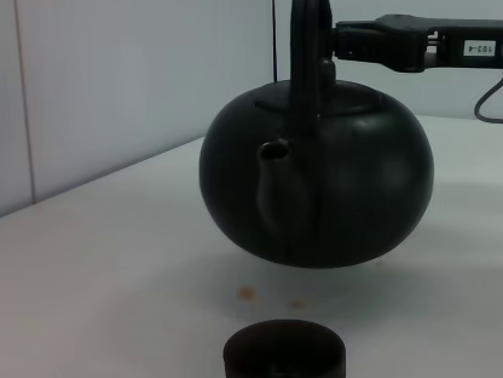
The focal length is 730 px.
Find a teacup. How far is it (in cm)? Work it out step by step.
Location: (284, 362)
Opposite edges: (223, 357), (345, 357)
Span in pixels = 345 − 223 = 122 px
True span ≈ 5.0 cm
Depth = focal length × true span ÷ span in pixels = 730 × 5.0 ÷ 122 = 29.9 cm
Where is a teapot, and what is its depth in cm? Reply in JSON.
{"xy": [317, 178], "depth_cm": 34.0}
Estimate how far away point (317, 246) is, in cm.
34.8
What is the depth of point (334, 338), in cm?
31.3
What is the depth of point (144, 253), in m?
0.50
